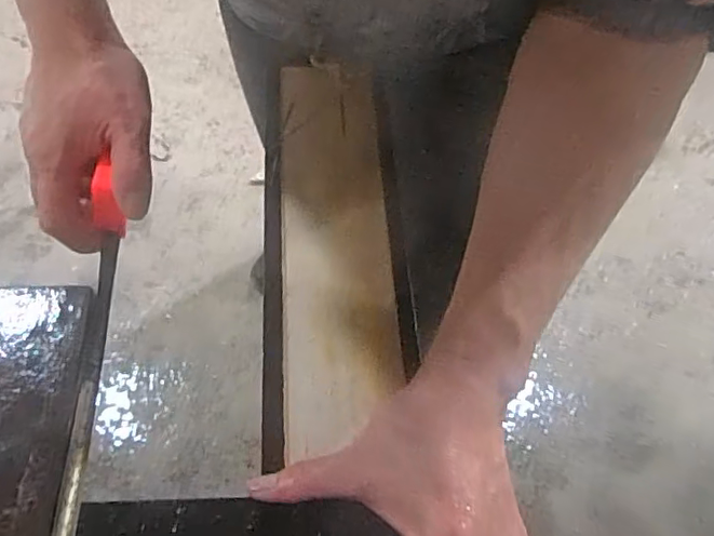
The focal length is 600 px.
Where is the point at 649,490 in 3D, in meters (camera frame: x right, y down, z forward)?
(0.520, 0.396, 1.092)

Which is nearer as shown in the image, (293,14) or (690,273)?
(293,14)

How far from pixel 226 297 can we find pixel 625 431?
2.673ft

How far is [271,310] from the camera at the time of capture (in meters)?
0.38

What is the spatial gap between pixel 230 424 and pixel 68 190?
2.611 feet

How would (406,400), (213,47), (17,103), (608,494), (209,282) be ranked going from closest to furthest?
(406,400) → (608,494) → (209,282) → (17,103) → (213,47)

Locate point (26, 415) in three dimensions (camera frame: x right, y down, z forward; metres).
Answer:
(-0.174, 0.078, 0.306)

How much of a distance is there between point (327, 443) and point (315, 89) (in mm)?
275

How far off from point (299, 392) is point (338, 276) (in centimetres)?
8.3

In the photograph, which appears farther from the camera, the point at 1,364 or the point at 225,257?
the point at 225,257

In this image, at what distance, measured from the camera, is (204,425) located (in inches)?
42.04

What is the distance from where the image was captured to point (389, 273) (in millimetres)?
394

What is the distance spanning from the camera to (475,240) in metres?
0.34

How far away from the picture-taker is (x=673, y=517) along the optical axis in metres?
1.06

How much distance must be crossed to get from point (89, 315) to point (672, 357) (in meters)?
1.20

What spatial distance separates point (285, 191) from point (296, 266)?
0.06m

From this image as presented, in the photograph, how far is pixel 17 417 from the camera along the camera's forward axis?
305mm

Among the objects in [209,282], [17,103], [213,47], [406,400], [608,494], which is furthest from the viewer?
[213,47]

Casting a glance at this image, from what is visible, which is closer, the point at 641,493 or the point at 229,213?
the point at 641,493

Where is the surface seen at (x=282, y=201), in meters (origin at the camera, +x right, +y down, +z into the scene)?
(-0.053, -0.047, 0.419)

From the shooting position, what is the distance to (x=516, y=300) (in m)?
0.31

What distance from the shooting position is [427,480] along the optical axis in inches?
11.25

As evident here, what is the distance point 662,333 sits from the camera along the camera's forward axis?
1267 mm
